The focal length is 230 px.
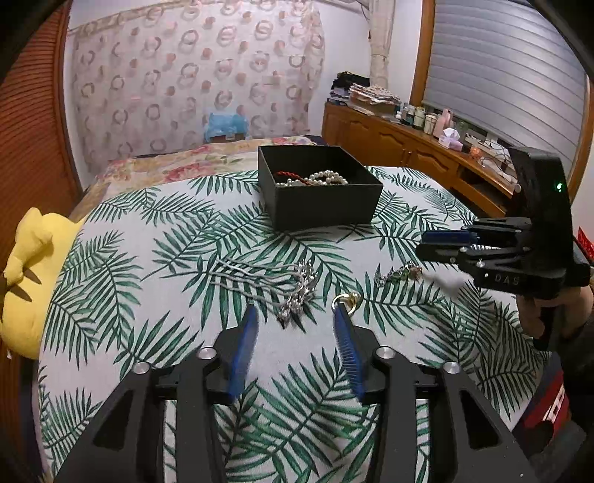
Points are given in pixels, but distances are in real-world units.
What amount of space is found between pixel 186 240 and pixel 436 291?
0.911 feet

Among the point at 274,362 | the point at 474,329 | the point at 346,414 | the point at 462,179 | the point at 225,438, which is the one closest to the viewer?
the point at 225,438

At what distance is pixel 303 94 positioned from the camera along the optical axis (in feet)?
5.879

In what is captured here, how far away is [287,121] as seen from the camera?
75.89 inches

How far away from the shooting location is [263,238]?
245 mm

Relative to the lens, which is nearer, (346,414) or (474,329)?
(346,414)

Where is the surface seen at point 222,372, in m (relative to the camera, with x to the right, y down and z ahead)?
(-0.026, 0.042, 0.070)

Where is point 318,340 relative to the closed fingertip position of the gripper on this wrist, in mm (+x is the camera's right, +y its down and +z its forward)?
(17, 33, 38)

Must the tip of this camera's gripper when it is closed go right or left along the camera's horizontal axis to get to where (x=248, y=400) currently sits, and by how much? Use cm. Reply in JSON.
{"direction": "left", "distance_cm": 3.2}

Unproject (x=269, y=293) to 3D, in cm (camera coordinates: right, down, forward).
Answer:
(-2.4, 3.5, 19.6)

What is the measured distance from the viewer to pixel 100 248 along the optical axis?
207 mm

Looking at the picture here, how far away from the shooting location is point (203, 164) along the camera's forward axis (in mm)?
1071

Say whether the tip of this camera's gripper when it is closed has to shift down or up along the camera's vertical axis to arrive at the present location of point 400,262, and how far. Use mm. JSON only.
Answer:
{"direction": "up", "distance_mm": 25}

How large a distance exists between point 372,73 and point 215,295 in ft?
7.677

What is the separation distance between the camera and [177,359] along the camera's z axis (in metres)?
0.141

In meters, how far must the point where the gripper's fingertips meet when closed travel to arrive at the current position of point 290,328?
0.050

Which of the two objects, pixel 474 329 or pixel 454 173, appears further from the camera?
pixel 454 173

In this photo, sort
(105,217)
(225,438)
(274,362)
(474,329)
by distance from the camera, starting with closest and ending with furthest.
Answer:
(225,438) → (274,362) → (474,329) → (105,217)

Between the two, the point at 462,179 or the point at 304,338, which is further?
the point at 462,179

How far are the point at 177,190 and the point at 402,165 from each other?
1.494m

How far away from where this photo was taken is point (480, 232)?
182 millimetres

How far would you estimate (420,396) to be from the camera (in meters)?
0.062

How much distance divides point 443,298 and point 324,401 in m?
0.166

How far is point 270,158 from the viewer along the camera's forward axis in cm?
30.8

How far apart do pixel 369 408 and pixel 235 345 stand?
11.6 cm

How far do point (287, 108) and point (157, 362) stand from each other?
223.6 cm

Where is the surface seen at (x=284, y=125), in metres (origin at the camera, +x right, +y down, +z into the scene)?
(-0.114, -1.222, 1.947)
